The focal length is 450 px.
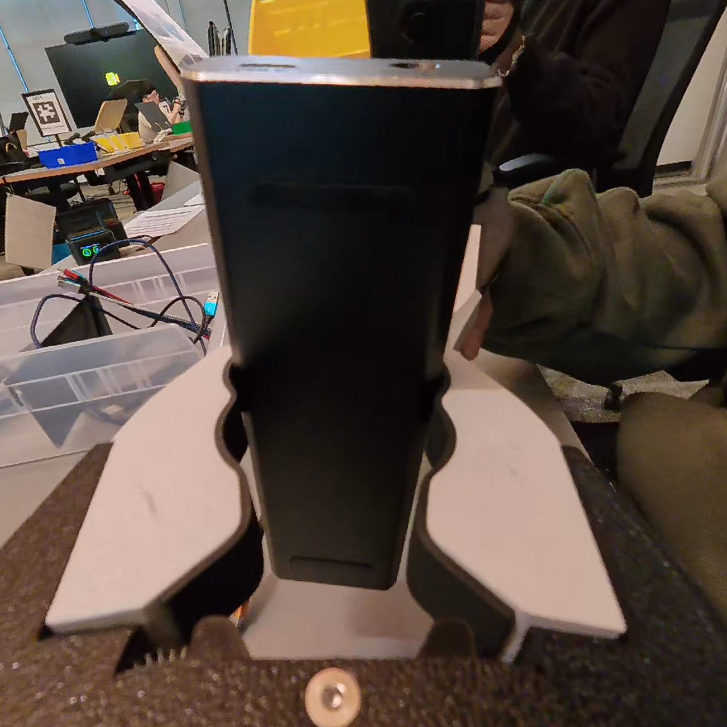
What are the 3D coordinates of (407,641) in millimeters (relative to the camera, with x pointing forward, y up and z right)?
(210, -135, 20)

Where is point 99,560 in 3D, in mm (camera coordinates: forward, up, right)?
(63, -30, -40)

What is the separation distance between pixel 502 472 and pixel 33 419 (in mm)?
382

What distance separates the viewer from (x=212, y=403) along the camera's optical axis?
9.8cm

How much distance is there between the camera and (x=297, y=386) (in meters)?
0.108

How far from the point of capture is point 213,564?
0.064 metres

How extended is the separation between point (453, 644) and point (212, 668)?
30mm

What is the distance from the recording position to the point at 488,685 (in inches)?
1.92

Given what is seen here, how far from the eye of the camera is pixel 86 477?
7.8cm

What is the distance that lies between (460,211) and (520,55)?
87.2cm

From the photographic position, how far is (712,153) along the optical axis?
3.352 m

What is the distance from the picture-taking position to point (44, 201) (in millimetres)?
3101

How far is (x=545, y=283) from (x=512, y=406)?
0.686 ft

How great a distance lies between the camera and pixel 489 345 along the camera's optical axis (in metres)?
0.326

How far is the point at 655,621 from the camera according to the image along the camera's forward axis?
2.40 inches

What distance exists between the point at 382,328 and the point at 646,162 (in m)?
1.222

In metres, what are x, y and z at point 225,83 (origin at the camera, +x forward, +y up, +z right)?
(0.071, 0.043, -0.022)
